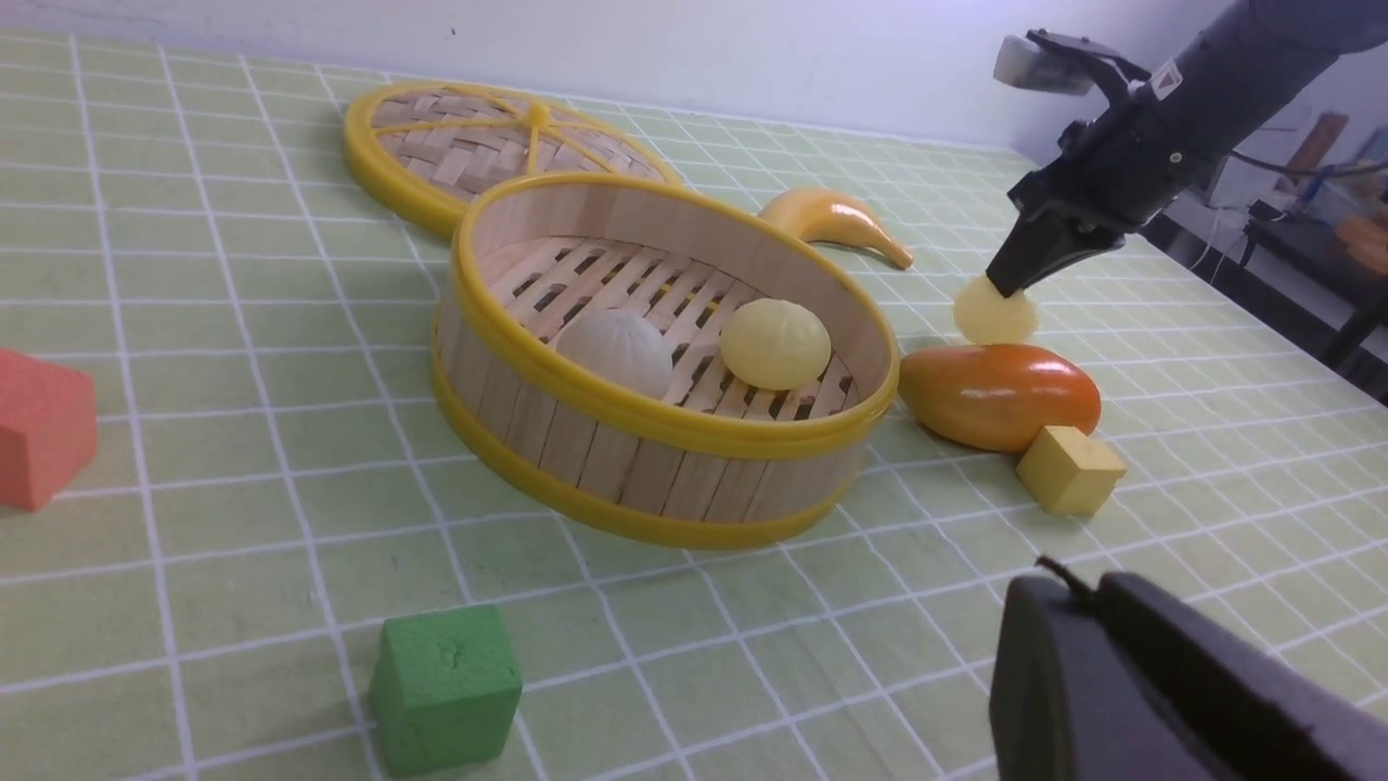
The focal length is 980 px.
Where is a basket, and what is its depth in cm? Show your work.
Location: (710, 468)
Edge pixels: (449, 278), (861, 450)
Apparent span = √((861 − 449)² + (450 − 278)²) = 446 px
Real span ≈ 19.0 cm
Depth = focal length × real span / apparent span = 980 × 19.0 / 446 = 41.7 cm
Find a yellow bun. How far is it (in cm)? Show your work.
Location: (773, 343)
Edge pixels: (720, 336), (829, 353)
Apparent span = √((829 − 720)² + (353 − 336)²) = 110 px
Real span ≈ 5.3 cm
Depth = focal length × real span / apparent span = 980 × 5.3 / 110 = 47.2 cm
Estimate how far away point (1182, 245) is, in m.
1.557
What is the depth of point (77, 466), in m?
0.337
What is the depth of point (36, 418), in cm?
30.5
